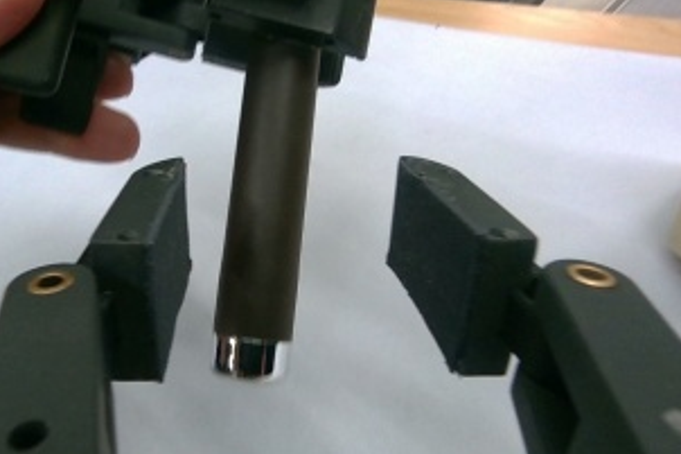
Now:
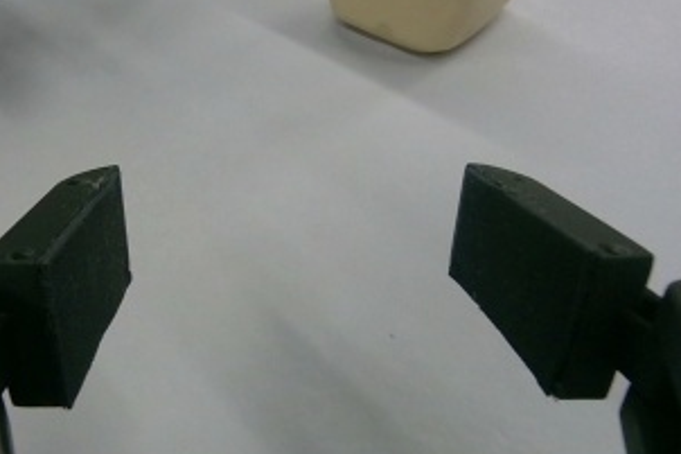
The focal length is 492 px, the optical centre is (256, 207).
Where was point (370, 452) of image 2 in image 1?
out of view
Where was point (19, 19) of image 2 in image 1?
hidden
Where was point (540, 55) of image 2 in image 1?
out of view
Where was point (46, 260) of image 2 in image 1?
on the gripper
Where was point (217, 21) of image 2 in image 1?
hidden
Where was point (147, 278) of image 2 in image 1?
out of view
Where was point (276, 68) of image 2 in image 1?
hidden
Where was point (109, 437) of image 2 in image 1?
out of view
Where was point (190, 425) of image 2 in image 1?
out of view
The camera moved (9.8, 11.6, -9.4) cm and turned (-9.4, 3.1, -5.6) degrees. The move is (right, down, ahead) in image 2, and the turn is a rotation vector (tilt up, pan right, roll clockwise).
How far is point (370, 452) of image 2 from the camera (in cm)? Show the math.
Match in image 1: out of view, so can't triangulate
Depth: about 13.8 cm
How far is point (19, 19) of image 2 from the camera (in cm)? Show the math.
Match in image 1: hidden, so can't triangulate
Depth: about 31.8 cm
